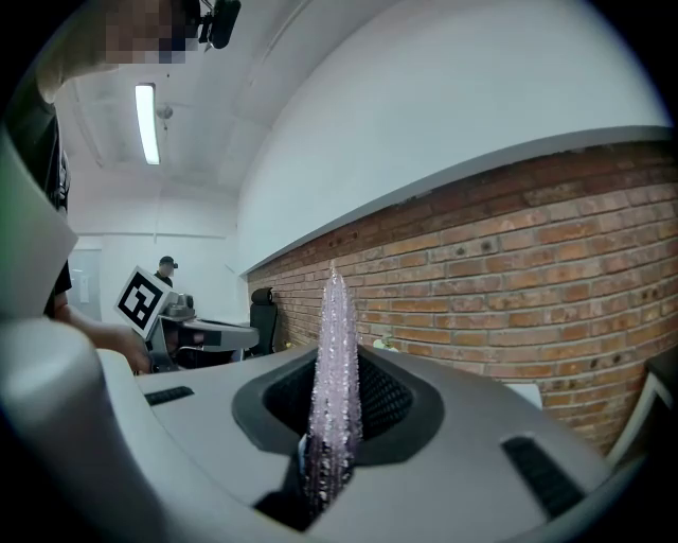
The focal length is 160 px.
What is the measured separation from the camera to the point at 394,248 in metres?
0.643

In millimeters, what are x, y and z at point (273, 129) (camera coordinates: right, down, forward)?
(-797, -1633, 1466)

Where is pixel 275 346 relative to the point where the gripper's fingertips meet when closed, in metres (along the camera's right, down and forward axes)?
(-0.719, 0.807, 1.506)

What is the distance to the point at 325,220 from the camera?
0.735 meters

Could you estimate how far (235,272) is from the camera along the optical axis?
8.503ft

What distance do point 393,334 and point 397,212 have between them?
510 millimetres

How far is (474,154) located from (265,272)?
1.998 m

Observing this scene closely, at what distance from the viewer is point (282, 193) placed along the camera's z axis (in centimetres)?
112.3

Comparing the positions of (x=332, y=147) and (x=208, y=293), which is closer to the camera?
(x=332, y=147)

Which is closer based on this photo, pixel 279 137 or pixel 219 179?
pixel 279 137

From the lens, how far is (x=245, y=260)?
2.064m

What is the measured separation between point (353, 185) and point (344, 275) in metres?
0.446

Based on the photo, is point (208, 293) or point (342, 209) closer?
point (342, 209)

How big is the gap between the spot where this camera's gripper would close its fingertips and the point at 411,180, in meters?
0.513

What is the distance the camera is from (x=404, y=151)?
44.4cm

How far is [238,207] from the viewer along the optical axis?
2681 millimetres

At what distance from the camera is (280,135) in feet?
4.209

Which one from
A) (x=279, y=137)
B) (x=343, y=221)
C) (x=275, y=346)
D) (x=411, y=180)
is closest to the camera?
(x=411, y=180)

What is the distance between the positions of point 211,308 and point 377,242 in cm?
285.6

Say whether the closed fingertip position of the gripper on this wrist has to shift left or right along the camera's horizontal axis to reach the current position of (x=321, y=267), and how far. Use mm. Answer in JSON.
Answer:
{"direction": "left", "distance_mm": 118}

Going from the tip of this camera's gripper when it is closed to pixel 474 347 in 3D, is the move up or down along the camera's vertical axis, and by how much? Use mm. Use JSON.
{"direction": "down", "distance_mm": 208}

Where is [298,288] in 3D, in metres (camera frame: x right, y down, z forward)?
(-0.335, 0.158, 1.217)

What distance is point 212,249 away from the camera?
2384 mm

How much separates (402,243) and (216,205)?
11.070 feet

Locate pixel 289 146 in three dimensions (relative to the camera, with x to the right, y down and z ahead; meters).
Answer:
(-0.417, -0.980, 1.084)

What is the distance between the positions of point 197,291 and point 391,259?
2978 mm

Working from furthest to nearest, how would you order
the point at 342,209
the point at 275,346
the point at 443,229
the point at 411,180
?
the point at 275,346, the point at 342,209, the point at 443,229, the point at 411,180
